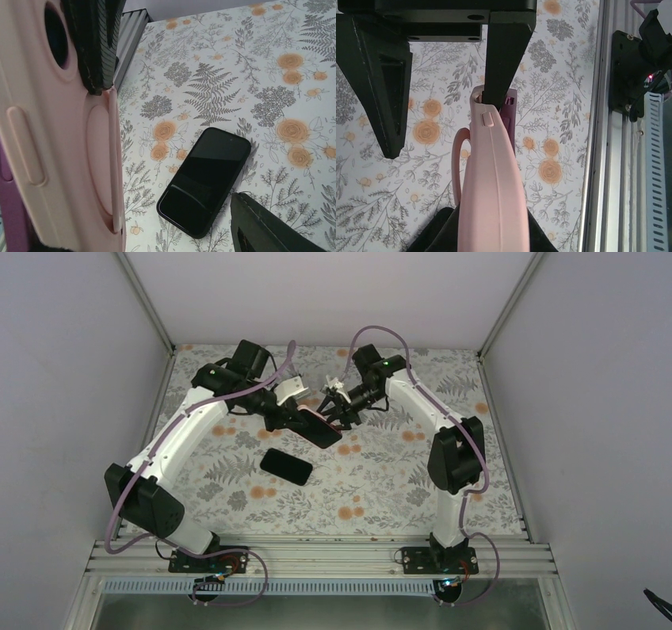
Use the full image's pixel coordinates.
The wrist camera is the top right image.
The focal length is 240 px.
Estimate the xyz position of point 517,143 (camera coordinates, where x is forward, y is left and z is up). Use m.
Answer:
(0.395, -0.022, -0.028)

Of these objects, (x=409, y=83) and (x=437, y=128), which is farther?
(x=437, y=128)

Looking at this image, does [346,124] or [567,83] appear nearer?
[346,124]

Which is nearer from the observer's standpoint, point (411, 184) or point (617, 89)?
point (411, 184)

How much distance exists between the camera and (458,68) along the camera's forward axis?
0.408 meters

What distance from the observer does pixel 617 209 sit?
0.403 metres

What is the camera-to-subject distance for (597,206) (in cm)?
39.6

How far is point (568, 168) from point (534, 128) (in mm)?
85

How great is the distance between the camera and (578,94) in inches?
18.31

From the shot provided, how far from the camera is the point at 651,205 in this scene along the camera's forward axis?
0.423m

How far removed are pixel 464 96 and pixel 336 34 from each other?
294 millimetres

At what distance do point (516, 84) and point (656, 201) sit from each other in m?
0.310

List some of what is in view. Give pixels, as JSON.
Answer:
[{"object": "purple phone", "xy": [510, 106]}]

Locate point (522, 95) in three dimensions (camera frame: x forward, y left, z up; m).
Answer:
(0.428, -0.032, 0.054)

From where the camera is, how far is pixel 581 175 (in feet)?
1.341

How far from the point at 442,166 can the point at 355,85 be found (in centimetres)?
24.7

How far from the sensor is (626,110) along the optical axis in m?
0.470

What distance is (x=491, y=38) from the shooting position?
4.07 inches
